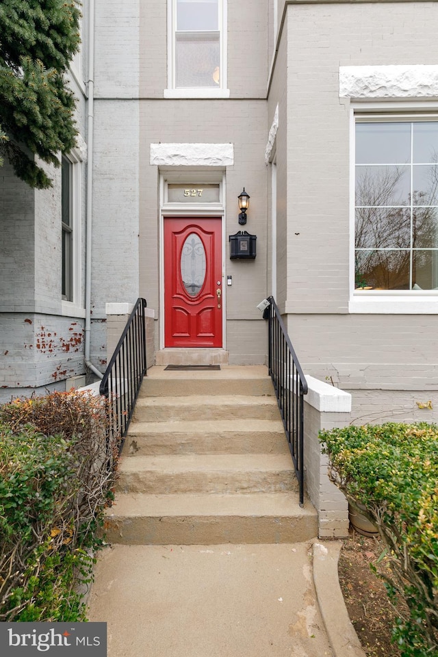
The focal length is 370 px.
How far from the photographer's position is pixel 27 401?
257 cm

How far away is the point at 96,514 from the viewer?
256cm

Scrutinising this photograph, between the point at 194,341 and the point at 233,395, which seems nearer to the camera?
the point at 233,395

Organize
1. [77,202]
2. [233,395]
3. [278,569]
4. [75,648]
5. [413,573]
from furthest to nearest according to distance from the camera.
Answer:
[77,202] > [233,395] > [278,569] > [75,648] > [413,573]

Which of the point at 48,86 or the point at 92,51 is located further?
the point at 92,51

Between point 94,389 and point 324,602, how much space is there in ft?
7.90

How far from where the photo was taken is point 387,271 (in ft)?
13.2

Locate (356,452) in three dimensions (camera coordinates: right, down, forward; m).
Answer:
(0.75, 0.68, 2.00)

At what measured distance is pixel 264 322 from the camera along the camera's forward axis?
17.7 ft

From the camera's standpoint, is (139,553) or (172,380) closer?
(139,553)

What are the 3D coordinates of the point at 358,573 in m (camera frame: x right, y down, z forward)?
(0.93, 1.65, 2.46)

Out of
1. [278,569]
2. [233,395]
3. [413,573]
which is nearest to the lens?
[413,573]

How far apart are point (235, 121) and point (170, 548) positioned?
541 centimetres

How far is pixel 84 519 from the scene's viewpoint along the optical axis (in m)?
2.32

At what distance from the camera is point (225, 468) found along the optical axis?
10.4 ft

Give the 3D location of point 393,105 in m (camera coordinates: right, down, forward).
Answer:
(1.85, -2.37, 3.88)

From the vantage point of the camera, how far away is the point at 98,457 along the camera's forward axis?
258cm

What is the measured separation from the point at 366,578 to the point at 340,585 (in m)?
0.20

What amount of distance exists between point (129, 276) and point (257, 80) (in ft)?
11.3

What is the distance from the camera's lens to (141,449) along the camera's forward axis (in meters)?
3.42

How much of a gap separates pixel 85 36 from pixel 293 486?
649cm

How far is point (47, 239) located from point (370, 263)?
3729mm

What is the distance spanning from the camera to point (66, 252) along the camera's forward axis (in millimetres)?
5164
